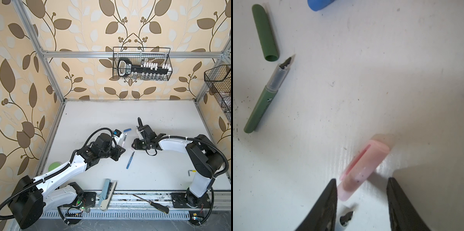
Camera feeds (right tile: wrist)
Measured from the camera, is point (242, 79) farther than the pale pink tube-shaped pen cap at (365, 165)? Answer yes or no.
yes
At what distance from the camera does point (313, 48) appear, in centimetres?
About 12.1 centimetres from the camera.
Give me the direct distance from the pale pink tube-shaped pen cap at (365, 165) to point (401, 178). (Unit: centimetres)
Close to 2.7 centimetres.
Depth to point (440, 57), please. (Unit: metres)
Its depth is about 0.070 metres.
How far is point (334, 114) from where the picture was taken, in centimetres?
Maybe 11.5 centimetres.
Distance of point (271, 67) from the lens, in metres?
Roughly 0.159 metres.
